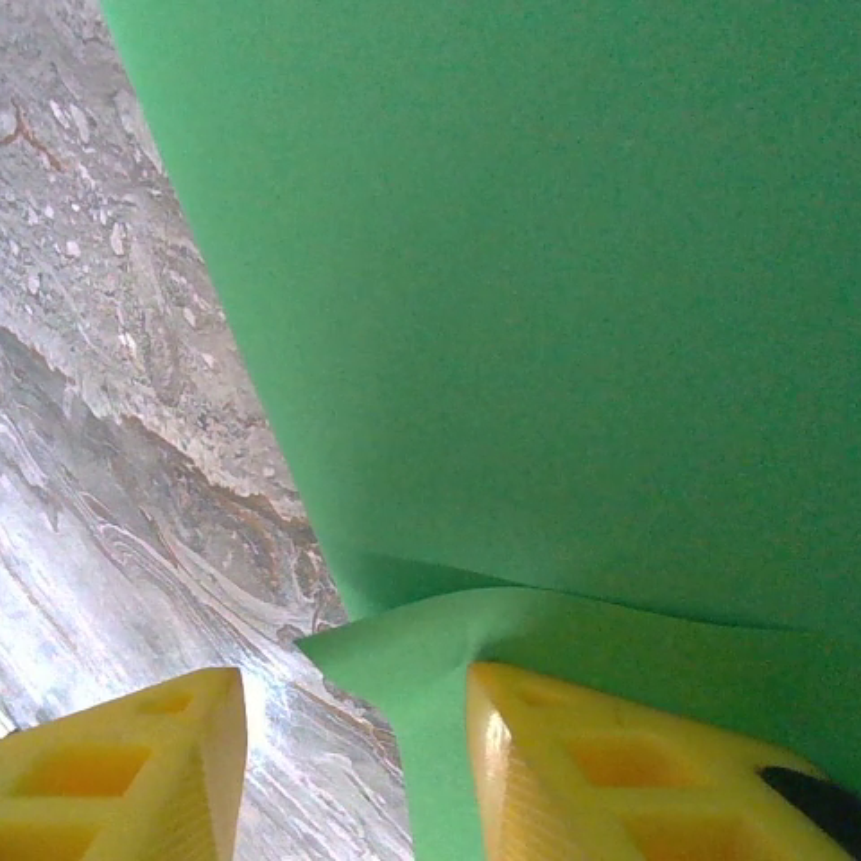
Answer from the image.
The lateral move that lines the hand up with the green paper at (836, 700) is 4.0cm right.
